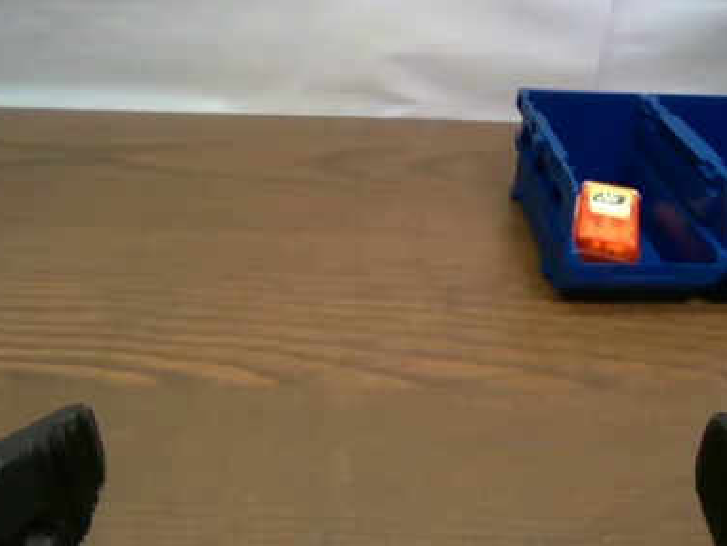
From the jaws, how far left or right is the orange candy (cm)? right: 12.0 cm
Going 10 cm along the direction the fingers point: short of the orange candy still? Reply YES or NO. YES
